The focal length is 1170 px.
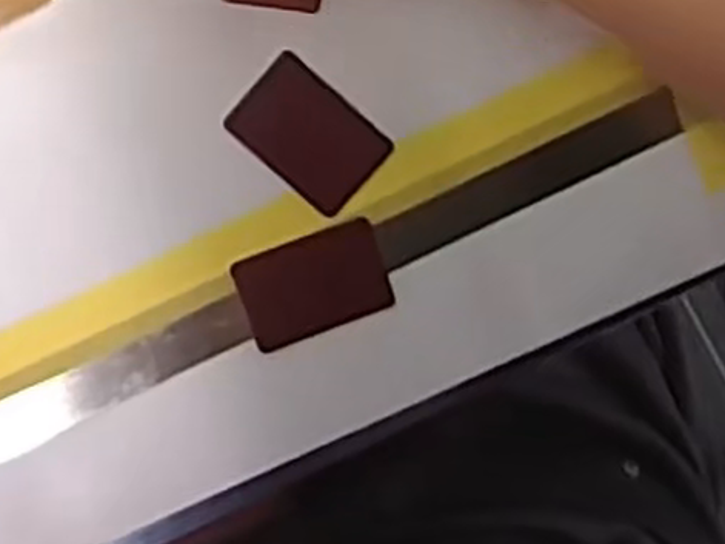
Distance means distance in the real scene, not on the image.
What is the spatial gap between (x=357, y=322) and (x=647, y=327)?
261 mm

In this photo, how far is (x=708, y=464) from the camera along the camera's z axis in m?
0.621

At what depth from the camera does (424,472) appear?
0.538m

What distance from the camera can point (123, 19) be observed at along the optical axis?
39.2cm

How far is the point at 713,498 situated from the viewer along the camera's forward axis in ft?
2.008

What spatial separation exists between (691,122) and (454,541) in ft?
0.695

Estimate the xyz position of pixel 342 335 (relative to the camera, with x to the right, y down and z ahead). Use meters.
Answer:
(-0.008, 0.023, 0.438)

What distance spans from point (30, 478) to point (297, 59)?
0.623 feet

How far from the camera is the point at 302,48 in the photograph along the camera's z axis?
0.405 metres

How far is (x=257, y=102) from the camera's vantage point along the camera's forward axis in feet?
1.315

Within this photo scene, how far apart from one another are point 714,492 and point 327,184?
1.010ft

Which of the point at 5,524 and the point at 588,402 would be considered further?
the point at 588,402

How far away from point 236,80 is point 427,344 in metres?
0.117

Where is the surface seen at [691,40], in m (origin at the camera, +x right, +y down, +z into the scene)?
(0.114, -0.081, 0.422)

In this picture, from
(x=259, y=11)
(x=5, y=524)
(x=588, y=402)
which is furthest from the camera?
(x=588, y=402)

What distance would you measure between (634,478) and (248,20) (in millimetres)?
315

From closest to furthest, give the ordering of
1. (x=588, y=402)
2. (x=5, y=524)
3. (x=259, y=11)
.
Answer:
(x=259, y=11), (x=5, y=524), (x=588, y=402)

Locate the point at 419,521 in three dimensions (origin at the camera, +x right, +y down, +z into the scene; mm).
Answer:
(24, 110, 532)

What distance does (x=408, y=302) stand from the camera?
1.413 ft

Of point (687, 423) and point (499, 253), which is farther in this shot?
point (687, 423)

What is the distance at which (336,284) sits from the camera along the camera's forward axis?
1.370 ft

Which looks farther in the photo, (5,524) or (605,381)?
(605,381)

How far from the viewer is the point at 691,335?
638mm
